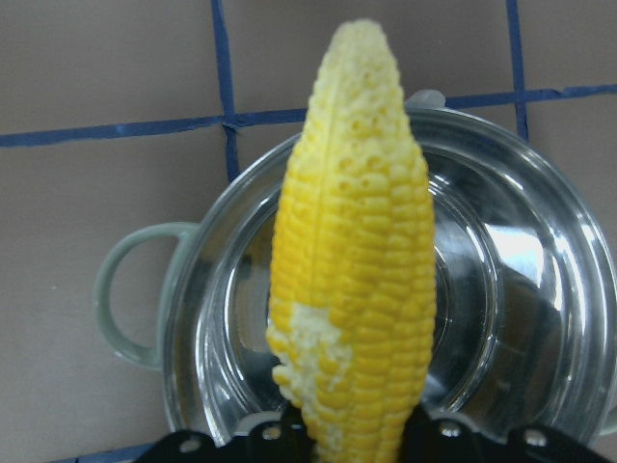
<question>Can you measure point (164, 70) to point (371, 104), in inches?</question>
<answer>~9.9 inches.</answer>
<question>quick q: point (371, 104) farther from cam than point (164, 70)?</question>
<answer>No.</answer>
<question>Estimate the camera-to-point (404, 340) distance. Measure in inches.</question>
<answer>~4.3 inches.</answer>
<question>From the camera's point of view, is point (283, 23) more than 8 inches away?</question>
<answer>Yes.</answer>
